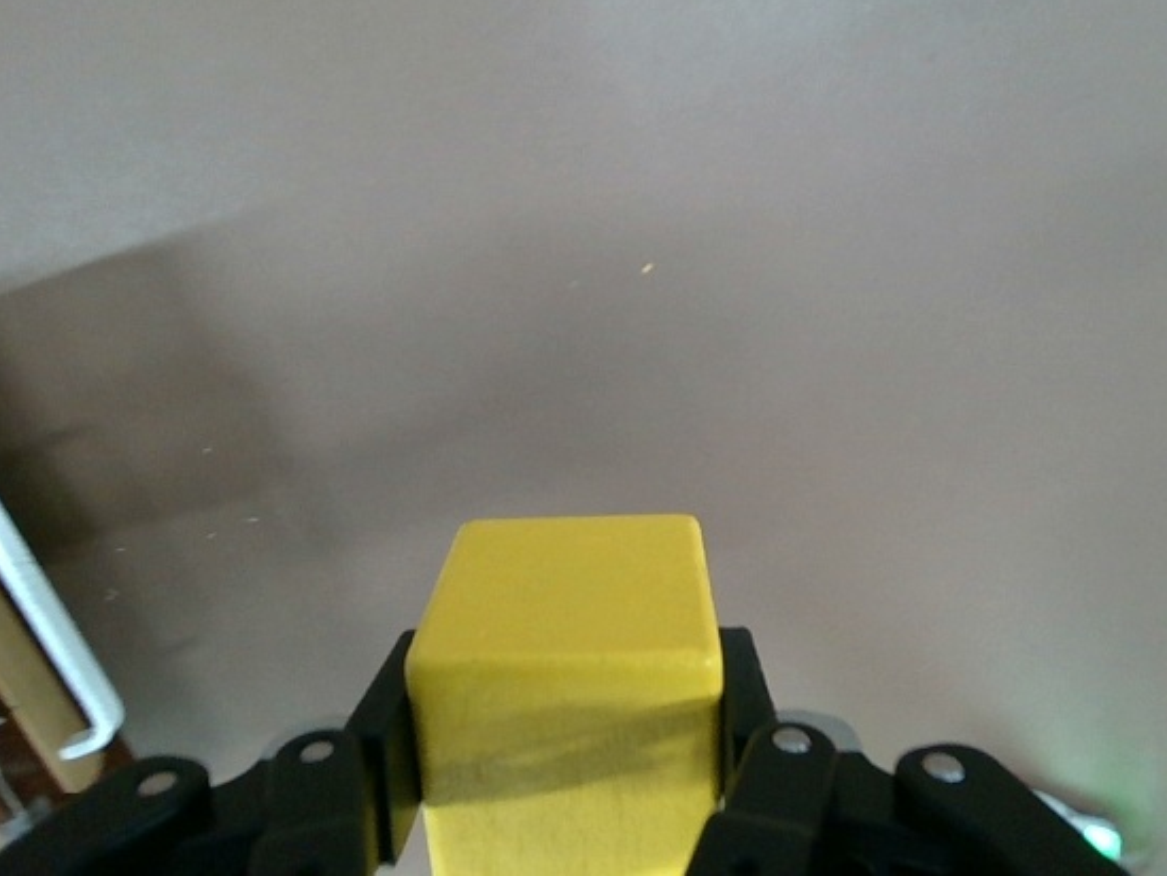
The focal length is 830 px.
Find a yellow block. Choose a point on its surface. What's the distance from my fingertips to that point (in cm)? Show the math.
Where the fingertips would meet: at (575, 668), depth: about 16.4 cm
Yellow block: at (566, 664), depth: about 12.4 cm
Ahead = object depth - fingertip depth = 12.4 - 16.4 = -4.0 cm
Right of the fingertips: about 0.1 cm
Down from the fingertips: about -1.5 cm
Straight-line distance = sqrt(ahead^2 + right^2 + down^2) = sqrt((-4.0)^2 + 0.1^2 + (-1.5)^2) = 4.3 cm
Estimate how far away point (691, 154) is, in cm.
47.7
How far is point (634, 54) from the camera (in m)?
0.46
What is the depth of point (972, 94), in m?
0.47
